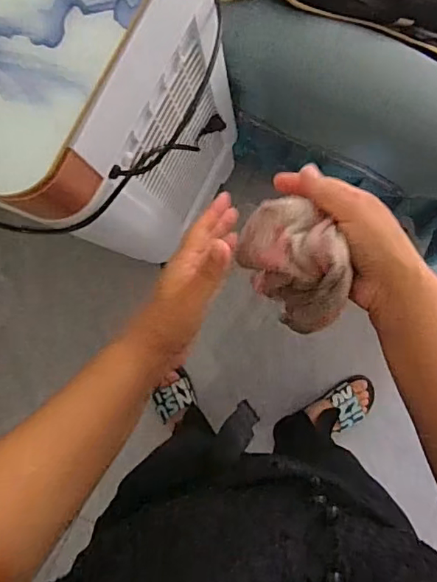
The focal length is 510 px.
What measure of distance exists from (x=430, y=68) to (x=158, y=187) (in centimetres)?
47.7

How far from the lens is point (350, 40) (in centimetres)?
78.8

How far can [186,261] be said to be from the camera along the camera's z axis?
43.1 centimetres

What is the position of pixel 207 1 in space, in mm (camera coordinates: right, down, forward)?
(-10, -335, 561)

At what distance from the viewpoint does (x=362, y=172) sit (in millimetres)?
946

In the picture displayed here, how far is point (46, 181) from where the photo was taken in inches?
18.23

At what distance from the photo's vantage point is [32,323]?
1.427 meters

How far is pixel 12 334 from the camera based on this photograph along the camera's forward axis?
1440 millimetres

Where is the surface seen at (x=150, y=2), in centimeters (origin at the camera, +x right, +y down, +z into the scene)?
(-6.1, -27.0, 45.8)

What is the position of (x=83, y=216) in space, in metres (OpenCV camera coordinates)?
(-0.143, -0.086, 0.569)

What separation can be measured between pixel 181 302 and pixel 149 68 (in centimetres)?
27.1

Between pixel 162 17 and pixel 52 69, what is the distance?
4.82 inches

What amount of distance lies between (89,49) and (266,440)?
3.478ft

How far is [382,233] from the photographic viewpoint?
1.198 feet

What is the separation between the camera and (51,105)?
0.458 m

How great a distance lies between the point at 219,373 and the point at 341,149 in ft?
2.262

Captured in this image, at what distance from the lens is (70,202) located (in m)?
0.560
